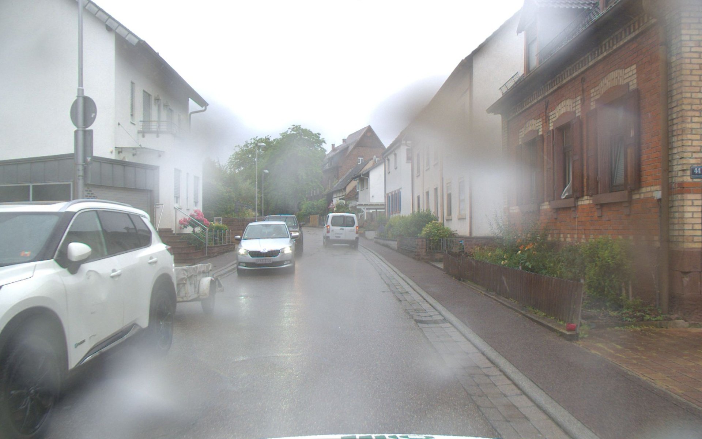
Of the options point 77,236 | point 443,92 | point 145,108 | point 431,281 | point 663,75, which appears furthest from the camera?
point 443,92

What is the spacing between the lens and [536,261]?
37.7 feet

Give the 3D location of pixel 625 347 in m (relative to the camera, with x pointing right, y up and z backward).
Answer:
(3.13, -1.46, -6.88)

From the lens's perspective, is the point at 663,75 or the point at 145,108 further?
the point at 145,108

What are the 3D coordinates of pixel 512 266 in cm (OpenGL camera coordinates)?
(312, -96, -1180)

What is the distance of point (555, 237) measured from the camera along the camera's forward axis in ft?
43.2

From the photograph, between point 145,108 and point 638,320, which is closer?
point 638,320

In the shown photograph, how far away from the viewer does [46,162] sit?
55.5 ft

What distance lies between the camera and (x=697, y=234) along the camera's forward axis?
812 cm

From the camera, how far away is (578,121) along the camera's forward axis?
11.8m

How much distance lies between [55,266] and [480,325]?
226 inches

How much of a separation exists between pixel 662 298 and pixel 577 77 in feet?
16.6

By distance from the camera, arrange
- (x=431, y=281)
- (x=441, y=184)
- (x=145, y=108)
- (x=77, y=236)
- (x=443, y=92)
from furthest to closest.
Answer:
(x=441, y=184), (x=443, y=92), (x=145, y=108), (x=431, y=281), (x=77, y=236)

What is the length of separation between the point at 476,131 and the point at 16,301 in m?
18.6

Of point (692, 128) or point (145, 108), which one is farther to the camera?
point (145, 108)

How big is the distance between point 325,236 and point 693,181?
23359mm

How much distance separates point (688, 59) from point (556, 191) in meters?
5.19

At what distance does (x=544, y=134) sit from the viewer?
14088 mm

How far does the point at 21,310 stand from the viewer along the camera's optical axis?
150 inches

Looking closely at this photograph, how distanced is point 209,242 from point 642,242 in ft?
56.0

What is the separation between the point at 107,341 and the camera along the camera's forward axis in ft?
16.7

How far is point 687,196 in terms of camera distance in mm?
8114

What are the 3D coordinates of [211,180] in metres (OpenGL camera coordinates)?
(-8.69, 2.03, -35.24)
